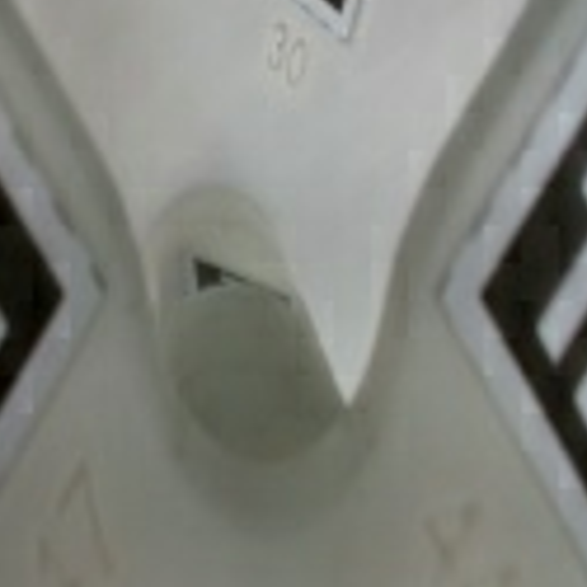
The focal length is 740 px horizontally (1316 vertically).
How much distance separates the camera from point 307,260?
7.45 inches

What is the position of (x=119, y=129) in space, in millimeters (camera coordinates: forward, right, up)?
(177, -42, 22)

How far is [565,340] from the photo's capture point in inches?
2.66

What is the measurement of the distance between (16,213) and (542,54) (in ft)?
0.148

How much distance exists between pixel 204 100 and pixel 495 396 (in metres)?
0.123

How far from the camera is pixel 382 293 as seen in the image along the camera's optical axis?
0.194 meters

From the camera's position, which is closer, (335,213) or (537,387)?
(537,387)

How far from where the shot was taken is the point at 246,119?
182mm

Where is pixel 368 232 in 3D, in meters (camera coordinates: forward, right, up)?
(0.191, 0.019, 0.009)

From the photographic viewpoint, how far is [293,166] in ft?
0.608

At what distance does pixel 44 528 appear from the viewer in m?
0.066

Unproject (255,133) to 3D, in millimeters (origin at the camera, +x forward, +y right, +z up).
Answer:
(183, -9, 22)

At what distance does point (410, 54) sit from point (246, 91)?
0.134 feet

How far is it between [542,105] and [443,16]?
0.126m

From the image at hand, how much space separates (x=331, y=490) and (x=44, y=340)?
2.7 cm

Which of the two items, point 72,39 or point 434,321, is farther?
point 72,39

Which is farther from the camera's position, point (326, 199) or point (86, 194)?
point (326, 199)

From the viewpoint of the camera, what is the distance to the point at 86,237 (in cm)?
6.4

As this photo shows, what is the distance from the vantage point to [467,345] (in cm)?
6.7

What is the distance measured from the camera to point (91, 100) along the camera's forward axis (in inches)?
6.89
